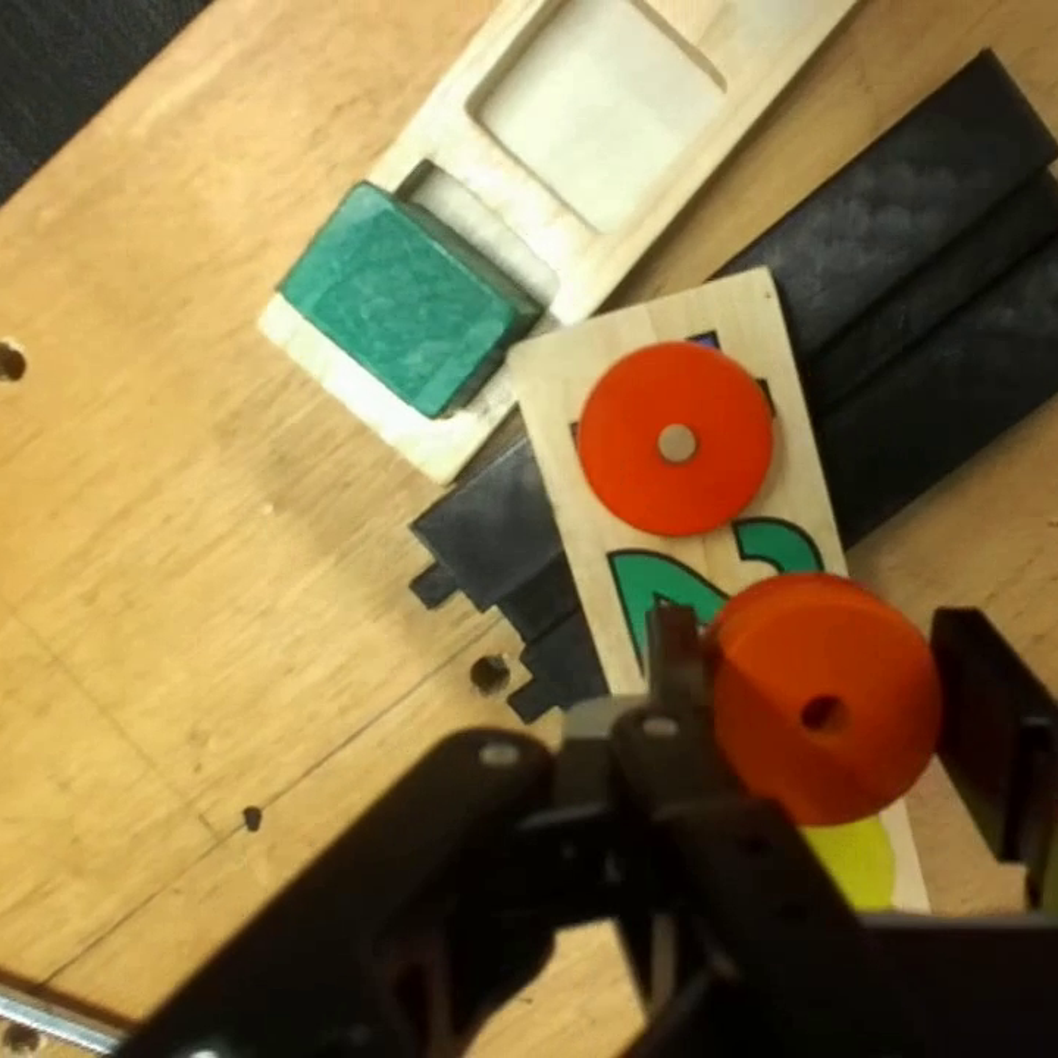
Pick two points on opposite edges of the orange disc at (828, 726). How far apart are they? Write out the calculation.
True span ~ 3.7 cm
Opposite edges: (821, 575), (834, 826)
Apparent span = sqrt((834 - 821)**2 + (826 - 575)**2) = 251 px
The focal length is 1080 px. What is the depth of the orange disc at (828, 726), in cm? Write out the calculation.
Depth = focal length * true span / apparent span = 1080 * 3.7 / 251 = 15.9 cm
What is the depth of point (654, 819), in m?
0.10
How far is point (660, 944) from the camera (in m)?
0.11
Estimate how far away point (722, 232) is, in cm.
23.4
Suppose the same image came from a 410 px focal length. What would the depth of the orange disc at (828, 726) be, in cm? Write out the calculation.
Depth = focal length * true span / apparent span = 410 * 3.7 / 251 = 6.0 cm
